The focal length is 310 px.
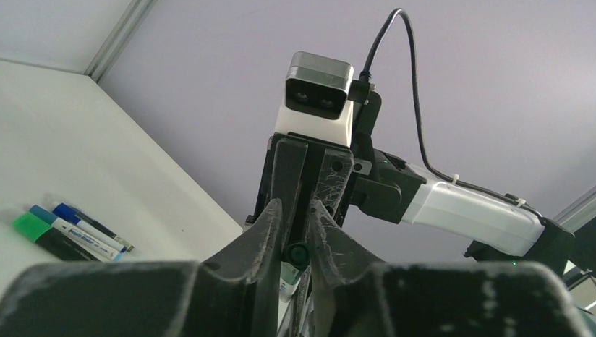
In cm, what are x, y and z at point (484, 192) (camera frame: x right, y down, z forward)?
(23.7, 3.0, 39.1)

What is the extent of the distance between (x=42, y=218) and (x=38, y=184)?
0.070 m

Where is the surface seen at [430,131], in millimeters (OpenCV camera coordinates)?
(290, -80, 679)

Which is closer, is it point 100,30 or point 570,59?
point 570,59

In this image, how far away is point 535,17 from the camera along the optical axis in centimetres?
61.2

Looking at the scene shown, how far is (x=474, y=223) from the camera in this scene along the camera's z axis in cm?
35.6

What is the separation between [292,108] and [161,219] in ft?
1.406

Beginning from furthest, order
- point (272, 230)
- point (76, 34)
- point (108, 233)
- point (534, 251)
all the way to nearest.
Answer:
1. point (76, 34)
2. point (108, 233)
3. point (534, 251)
4. point (272, 230)

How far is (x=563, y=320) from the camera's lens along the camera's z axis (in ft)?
0.100

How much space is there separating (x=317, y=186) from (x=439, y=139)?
1.818 ft

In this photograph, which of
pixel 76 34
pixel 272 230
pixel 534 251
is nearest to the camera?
pixel 272 230

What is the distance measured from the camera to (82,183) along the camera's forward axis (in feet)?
1.589

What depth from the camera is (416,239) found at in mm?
722

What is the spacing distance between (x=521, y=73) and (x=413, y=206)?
0.510 m

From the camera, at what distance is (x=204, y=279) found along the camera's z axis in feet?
0.121

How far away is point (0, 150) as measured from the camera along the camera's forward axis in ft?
1.398

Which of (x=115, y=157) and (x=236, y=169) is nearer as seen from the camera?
(x=115, y=157)

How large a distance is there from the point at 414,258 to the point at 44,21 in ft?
3.020

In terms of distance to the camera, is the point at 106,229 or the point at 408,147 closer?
the point at 106,229

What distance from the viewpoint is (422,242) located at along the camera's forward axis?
0.720 metres

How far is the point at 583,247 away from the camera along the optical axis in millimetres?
615

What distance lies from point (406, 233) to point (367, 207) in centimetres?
46.7

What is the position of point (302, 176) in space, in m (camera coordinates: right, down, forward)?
(0.003, 0.005, 0.222)
